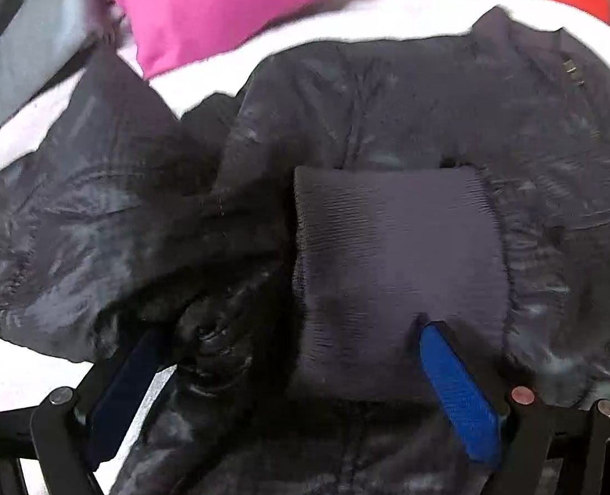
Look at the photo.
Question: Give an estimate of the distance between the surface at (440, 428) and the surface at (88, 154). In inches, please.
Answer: Roughly 7.1 inches.

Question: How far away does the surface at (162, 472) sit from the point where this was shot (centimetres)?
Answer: Roughly 9.2 centimetres.

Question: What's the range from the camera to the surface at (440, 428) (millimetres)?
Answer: Roughly 104 millimetres.

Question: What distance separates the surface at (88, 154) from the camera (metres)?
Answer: Roughly 0.125 metres.

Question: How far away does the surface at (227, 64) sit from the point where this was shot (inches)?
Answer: Roughly 9.2 inches.

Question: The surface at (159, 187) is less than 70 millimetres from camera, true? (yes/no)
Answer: No.

